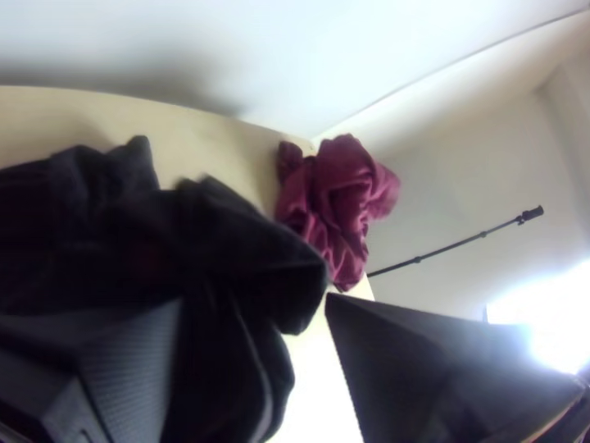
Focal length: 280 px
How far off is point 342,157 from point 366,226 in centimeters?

Measured point to point, point 366,226 and point 342,157 are 13.2 centimeters apart.

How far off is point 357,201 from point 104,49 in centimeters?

Measured point to point, point 104,49 and point 357,201 are 39.6 centimeters apart.

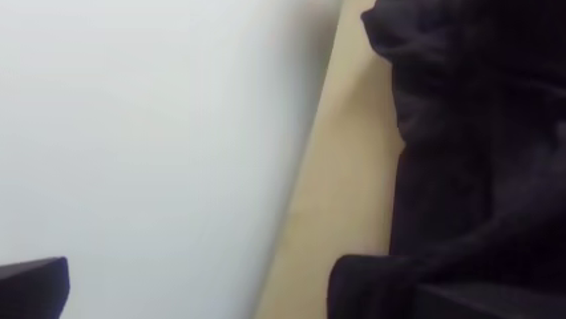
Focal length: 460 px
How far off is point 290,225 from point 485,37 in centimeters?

Measured point to point, point 485,37 and point 290,225 are 24.6 centimeters apart.

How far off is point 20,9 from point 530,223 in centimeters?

Measured point to point, point 530,223 and point 20,9 are 50.1 centimeters apart.

